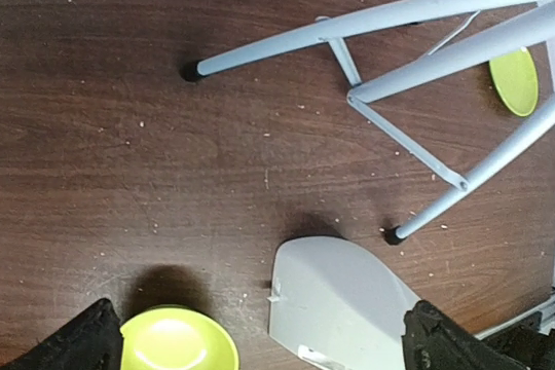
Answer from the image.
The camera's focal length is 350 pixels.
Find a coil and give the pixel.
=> I don't see any coil in this image.
At which pixel can you see a bowl, and how far away, in m?
=> <179, 352>, 0.29 metres
